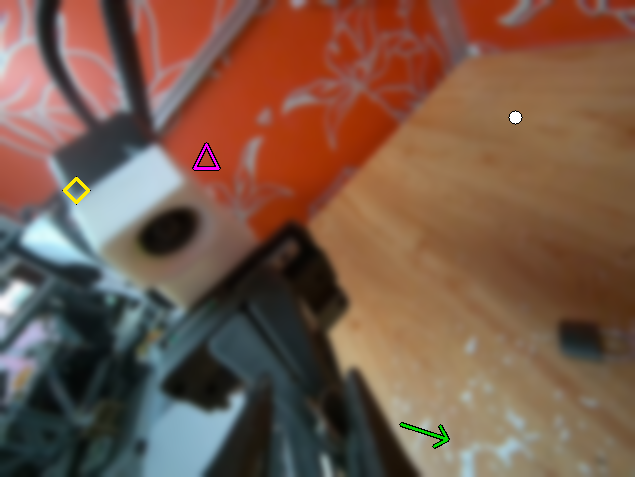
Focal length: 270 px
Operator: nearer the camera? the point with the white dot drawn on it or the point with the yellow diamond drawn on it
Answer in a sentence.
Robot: The point with the yellow diamond drawn on it is closest.
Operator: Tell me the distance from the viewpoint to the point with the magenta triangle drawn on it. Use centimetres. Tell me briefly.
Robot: Approximately 64.0 cm.
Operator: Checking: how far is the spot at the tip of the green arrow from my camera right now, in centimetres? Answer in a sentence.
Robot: The depth is 30.2 cm.
